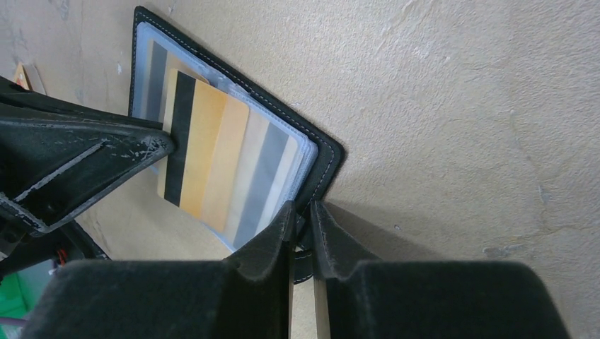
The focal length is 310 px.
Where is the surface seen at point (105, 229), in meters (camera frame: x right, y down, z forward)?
(-0.216, 0.059, 0.328)

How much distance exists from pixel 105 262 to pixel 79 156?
6.24 inches

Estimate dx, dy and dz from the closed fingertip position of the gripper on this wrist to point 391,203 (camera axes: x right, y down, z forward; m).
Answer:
(0.038, -0.003, -0.021)

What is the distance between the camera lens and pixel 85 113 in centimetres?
16.4

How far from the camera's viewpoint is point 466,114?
104 mm

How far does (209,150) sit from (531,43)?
0.15 m

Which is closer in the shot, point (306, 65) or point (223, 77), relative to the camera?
point (306, 65)

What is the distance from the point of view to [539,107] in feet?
0.30

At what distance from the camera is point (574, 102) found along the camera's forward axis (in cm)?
8.8

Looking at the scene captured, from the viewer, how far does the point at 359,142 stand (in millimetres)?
130

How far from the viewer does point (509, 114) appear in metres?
0.10

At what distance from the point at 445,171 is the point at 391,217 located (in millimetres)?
30

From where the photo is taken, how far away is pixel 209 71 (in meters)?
0.16

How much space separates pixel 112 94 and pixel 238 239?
0.531 feet

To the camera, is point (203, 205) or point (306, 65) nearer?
point (306, 65)

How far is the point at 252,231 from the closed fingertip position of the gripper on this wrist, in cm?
4.0

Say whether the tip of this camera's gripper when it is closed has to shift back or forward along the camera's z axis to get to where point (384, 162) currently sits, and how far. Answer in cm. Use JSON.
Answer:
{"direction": "back", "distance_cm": 2.4}

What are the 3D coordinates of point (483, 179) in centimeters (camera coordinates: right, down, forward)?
(6.2, 0.1, 10.6)

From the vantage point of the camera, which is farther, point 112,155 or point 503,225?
point 112,155

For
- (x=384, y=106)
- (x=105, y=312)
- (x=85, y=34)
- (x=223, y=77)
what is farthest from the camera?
(x=85, y=34)

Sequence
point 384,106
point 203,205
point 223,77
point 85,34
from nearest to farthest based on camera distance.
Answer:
point 384,106
point 223,77
point 203,205
point 85,34

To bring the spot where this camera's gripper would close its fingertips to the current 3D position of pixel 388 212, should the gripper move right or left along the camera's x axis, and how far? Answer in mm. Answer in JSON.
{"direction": "right", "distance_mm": 37}

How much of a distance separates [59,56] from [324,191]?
291 mm

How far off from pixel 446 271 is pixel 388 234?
103 millimetres

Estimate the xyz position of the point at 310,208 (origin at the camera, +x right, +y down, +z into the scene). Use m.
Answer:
(0.002, 0.016, 0.144)

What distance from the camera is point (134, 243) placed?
29.3 centimetres

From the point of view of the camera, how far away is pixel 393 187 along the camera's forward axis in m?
0.13
